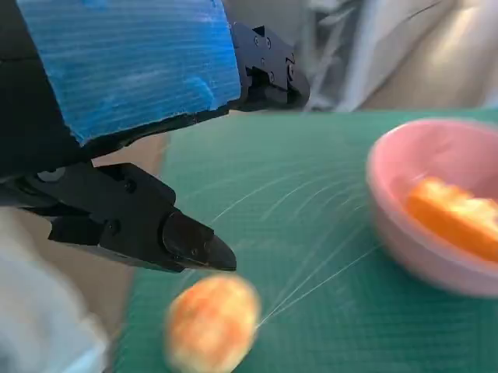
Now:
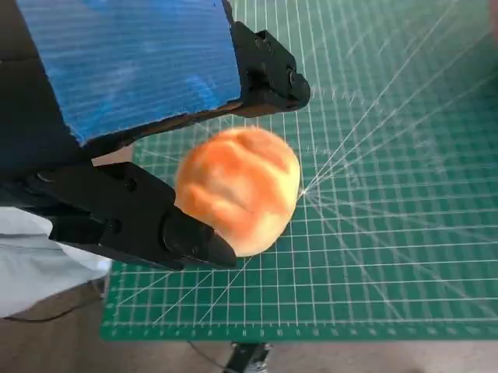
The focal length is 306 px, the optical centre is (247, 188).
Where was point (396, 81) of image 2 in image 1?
[320, 243]
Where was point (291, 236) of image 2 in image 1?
[247, 362]
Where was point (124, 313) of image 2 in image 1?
out of view
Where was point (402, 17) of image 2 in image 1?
[324, 196]
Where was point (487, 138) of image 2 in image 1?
[376, 290]
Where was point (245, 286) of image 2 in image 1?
out of view
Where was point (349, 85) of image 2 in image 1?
[289, 244]
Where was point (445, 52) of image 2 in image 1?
[350, 225]
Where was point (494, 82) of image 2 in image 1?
[379, 250]
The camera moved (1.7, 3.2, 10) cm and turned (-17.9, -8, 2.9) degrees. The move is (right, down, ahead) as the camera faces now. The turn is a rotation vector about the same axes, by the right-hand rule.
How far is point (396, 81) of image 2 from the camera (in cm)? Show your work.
Same point in image 1: (320, 243)
Lens distortion: small
With the camera's turn undone = (320, 243) rotated by (17.9, 8, -2.9) degrees = (367, 142)
Shift in y = 142 - 81 = 61 px
Pixels from centre = 142 - 188 = -46 px
Depth = (focal length * move down - pixels from centre * move ahead) / shift = (306 * 3.2 - (-46) * 10) / 61 = (979.2 - (-460)) / 61 = 1439.2 / 61 = 23.6 cm
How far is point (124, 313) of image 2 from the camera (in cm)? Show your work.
Same point in image 1: out of view, so can't triangulate
Depth: about 17.9 cm
